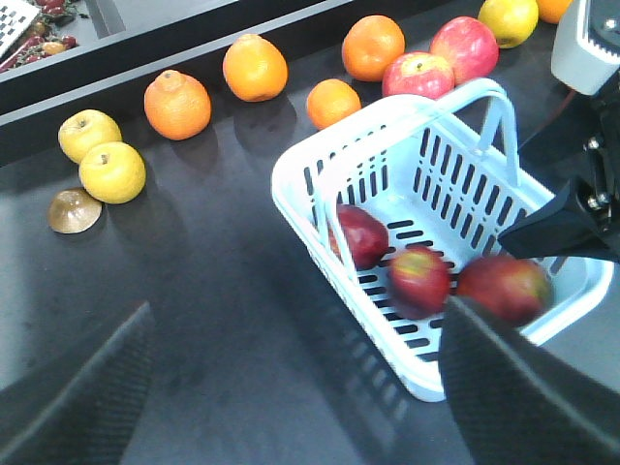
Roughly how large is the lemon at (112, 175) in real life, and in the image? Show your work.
Physical size: about 8.1 cm
Endpoints: (112, 141), (112, 202)
Size in the image = 202 - 141 = 61 px
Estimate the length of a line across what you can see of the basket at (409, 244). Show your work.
Physical size: about 18.8 cm
Endpoints: (338, 293), (519, 169)
Size in the image = sqrt((519 - 338)^2 + (293 - 169)^2) = 219 px
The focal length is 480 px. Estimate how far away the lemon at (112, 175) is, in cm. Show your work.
Depth = focal length * physical size / size in the image = 480 * 8.1 / 61 = 63.7 cm
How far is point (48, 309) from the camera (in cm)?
58.4
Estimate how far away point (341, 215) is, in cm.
50.8
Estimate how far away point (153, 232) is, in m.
0.632
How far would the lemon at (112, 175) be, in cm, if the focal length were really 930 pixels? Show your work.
Depth = focal length * physical size / size in the image = 930 * 8.1 / 61 = 123.5 cm
